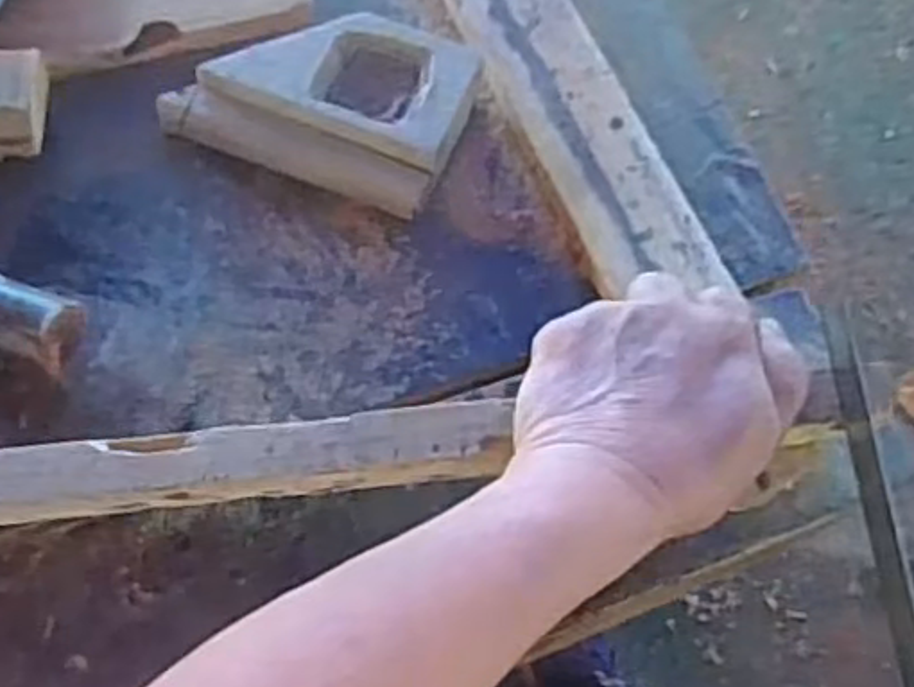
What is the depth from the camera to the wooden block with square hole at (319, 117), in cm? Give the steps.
Edges: (162, 96), (433, 193)
Real size across the line of sight ≈ 12.7 cm
Apparent size = √((433 − 162)² + (193 − 96)²) = 288 px
Focal length ≈ 1080 px
Distance from the camera = focal length × real size ÷ apparent size = 1080 × 12.7 ÷ 288 = 47.6 cm
